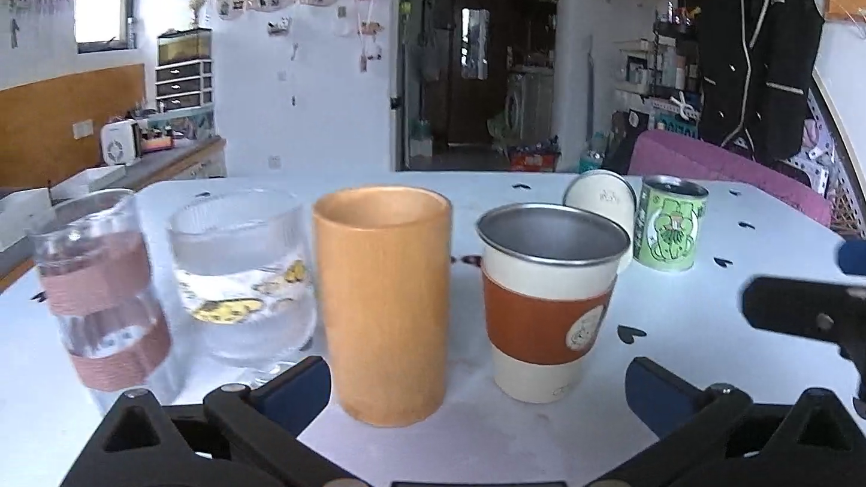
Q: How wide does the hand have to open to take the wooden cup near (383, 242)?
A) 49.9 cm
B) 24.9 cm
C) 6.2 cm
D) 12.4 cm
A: C)
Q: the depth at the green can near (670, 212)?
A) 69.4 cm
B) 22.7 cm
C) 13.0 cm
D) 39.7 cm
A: D)
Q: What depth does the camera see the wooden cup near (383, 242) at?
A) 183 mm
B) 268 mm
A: A)
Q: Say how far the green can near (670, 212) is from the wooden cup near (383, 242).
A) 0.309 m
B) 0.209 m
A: A)
